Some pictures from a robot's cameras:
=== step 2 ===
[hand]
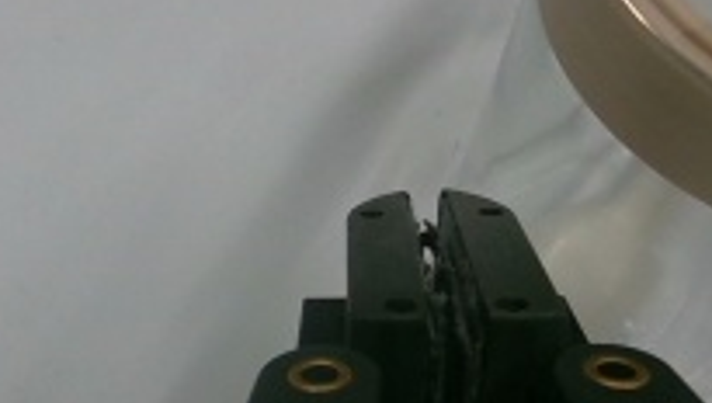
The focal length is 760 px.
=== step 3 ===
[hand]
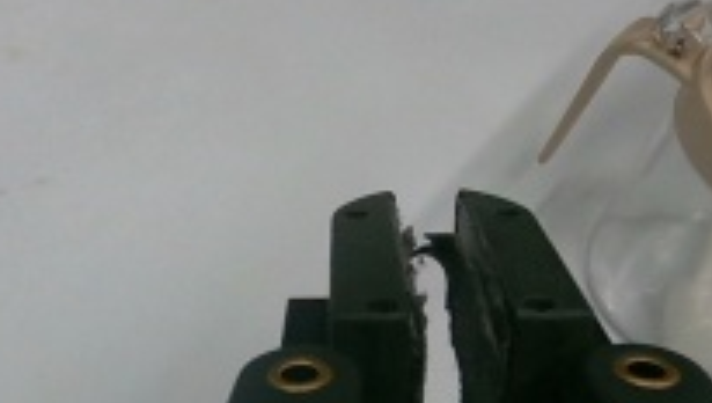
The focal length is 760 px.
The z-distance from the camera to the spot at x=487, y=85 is 35 cm.
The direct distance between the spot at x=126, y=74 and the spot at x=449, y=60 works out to 15 cm.
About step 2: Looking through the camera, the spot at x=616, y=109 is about 12 cm away.
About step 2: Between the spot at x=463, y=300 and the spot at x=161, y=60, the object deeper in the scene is the spot at x=161, y=60.
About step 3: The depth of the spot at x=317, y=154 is 31 cm.
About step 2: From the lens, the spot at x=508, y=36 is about 21 cm away.
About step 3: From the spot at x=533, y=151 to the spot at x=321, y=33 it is 11 cm.
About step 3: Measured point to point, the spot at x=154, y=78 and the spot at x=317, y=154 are 8 cm apart.
